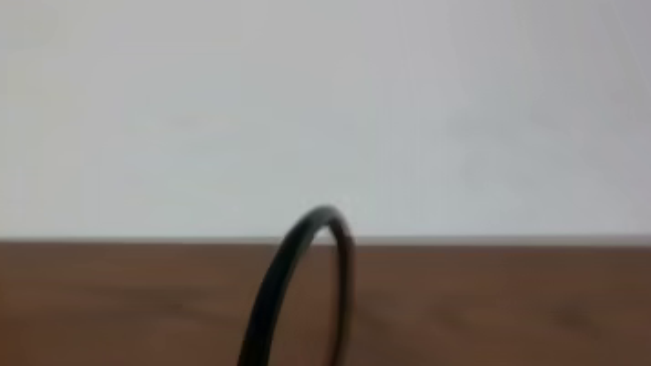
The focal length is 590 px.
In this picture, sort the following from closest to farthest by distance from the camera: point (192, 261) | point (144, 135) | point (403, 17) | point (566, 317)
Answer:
1. point (403, 17)
2. point (566, 317)
3. point (144, 135)
4. point (192, 261)

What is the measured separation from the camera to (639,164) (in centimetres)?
60.6

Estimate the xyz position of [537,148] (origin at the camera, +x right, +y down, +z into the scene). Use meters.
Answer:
(0.200, -0.033, 0.602)

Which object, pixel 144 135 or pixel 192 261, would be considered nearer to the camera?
pixel 144 135

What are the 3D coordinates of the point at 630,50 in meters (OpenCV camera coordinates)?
(0.254, -0.112, 0.541)

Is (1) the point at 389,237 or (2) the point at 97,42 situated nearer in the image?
(2) the point at 97,42

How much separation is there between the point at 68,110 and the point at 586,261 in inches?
22.00

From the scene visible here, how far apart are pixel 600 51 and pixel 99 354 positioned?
0.544m

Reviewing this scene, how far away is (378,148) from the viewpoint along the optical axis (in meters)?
0.613

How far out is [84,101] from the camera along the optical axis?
0.599 metres

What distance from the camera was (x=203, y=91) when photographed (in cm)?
58.6

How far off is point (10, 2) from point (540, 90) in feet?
1.654

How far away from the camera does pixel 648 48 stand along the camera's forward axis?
1.770 ft

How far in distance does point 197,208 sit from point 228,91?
0.159 meters

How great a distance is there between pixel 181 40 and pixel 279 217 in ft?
0.749

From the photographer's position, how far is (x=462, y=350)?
553 millimetres

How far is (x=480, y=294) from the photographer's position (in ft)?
1.988

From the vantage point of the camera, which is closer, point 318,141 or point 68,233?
point 318,141

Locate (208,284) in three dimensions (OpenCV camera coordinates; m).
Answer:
(-0.130, 0.113, 0.642)

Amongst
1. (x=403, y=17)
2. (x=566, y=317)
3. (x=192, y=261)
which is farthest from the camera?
(x=192, y=261)

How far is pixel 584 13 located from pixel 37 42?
0.501 metres

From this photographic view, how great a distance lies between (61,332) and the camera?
59.8 cm

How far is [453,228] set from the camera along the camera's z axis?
66.8cm
